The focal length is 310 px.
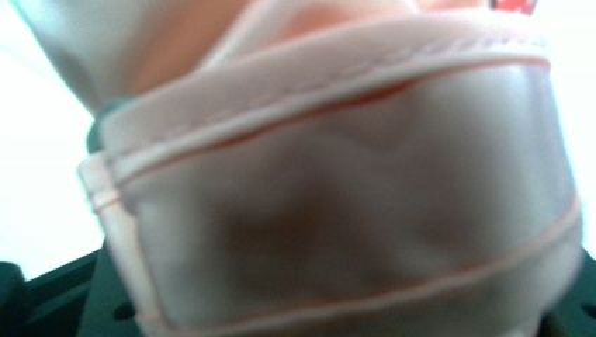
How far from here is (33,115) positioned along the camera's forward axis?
28.9cm

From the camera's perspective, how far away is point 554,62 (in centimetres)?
29.9

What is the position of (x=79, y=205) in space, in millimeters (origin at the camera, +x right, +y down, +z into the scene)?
(-193, 34, 268)

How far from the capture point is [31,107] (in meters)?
0.291

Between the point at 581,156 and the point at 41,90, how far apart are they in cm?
51.3

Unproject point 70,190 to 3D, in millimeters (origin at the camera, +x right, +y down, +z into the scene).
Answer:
(-203, 20, 271)

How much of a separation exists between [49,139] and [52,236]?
0.091m

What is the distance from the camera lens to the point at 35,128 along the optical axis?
0.286m

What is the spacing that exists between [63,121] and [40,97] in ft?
0.123

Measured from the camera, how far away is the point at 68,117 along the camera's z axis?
289 millimetres

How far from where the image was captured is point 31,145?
0.924ft

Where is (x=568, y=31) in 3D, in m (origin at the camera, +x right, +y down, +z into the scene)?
(0.277, -0.139, 0.308)

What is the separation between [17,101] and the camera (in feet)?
0.959

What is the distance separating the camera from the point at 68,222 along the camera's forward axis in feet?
0.865

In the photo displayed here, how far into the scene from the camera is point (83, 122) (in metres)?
0.287
